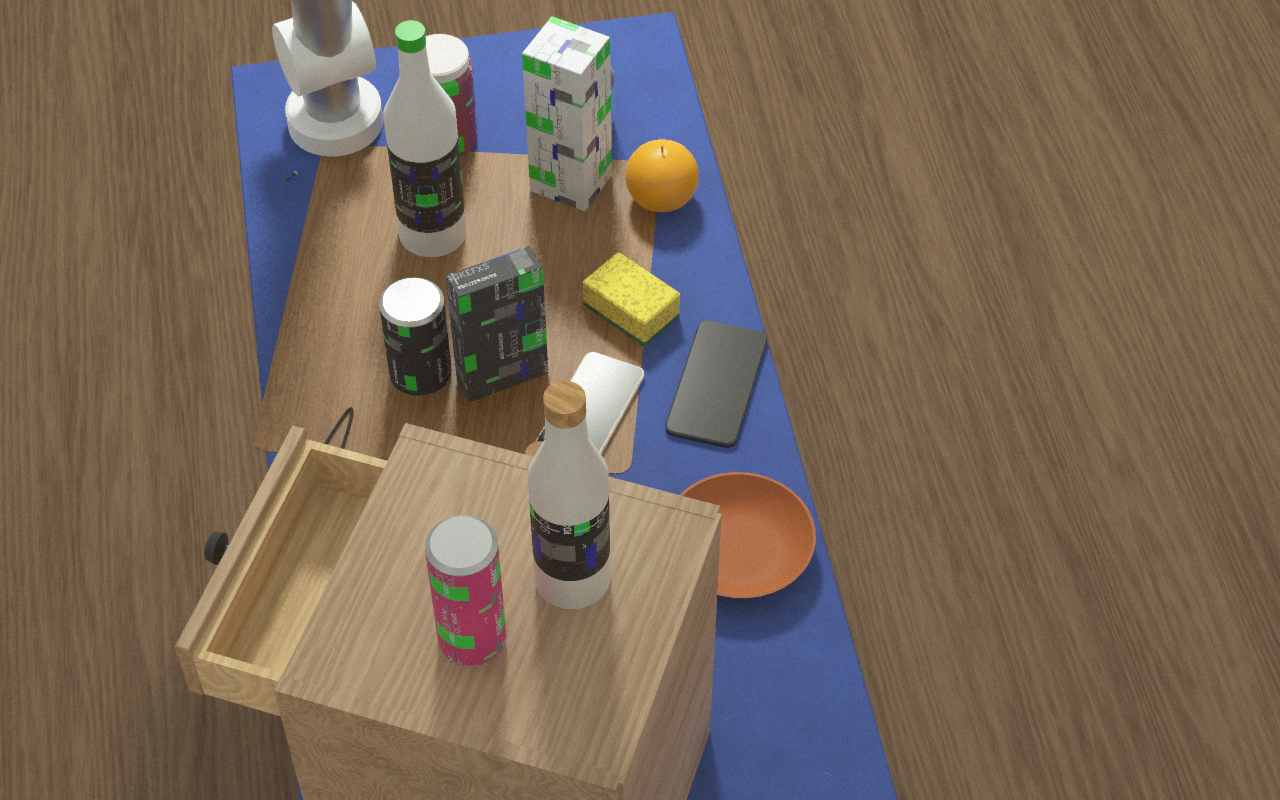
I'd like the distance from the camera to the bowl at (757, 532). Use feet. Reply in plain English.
It's about 7.0 ft away.

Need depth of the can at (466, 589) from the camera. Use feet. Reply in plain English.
Roughly 5.1 ft from the viewpoint.

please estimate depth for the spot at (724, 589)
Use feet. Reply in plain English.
That's 6.8 ft.

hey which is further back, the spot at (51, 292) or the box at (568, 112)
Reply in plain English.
The spot at (51, 292), by depth.

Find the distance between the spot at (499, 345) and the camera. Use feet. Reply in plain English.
Maybe 7.2 ft.

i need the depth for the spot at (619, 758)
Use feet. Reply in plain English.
5.2 ft.

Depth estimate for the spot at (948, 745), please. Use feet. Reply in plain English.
I'd say 9.4 ft.

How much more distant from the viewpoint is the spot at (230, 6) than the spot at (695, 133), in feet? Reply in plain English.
Something like 4.2 ft.

